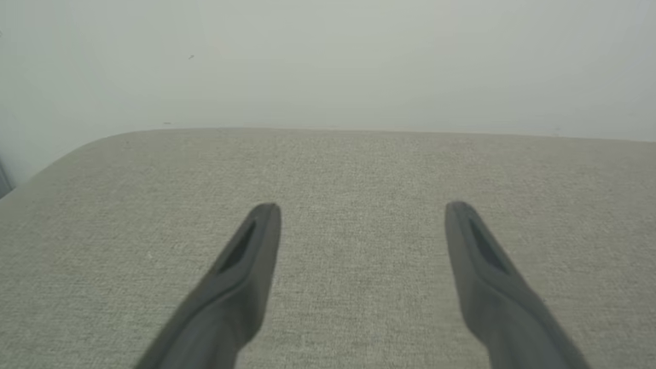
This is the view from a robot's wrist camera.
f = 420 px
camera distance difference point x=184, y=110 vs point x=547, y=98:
11.0 cm
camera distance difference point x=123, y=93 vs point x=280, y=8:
11.2 cm
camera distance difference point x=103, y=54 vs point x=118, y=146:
19.2 cm
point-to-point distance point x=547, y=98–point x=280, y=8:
43.4 cm
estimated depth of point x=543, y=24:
57.5 cm
